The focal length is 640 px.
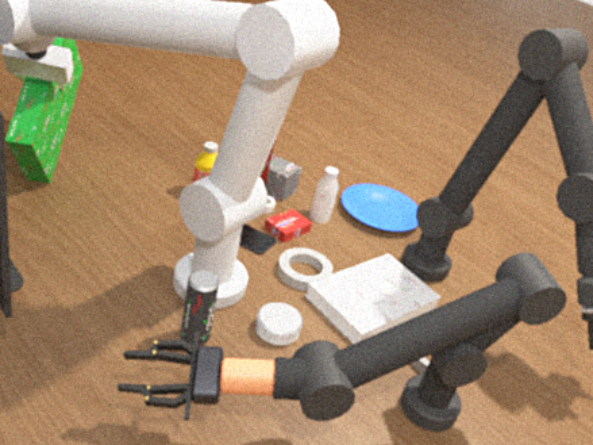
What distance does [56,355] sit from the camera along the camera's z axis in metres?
1.059

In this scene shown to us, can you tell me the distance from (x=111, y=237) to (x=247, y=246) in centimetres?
28.4

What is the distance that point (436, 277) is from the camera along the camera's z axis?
1.422m

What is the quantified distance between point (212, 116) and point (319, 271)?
2.388 feet

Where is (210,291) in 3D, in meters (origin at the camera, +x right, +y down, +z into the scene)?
(-0.143, 0.114, 1.064)

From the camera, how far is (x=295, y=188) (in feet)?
5.319

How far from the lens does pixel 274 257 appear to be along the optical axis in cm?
139.1

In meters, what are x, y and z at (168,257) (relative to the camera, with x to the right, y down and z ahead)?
(-0.263, 0.072, 1.319)

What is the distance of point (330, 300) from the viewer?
125.1 cm

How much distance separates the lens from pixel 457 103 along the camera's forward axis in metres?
2.432

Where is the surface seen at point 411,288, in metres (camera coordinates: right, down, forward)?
(0.242, 0.140, 1.336)

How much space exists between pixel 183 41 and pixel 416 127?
1.304 m

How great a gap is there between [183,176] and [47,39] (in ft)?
1.644

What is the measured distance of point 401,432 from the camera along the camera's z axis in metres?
1.066

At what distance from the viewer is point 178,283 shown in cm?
121.6

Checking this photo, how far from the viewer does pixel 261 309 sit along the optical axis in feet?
3.921
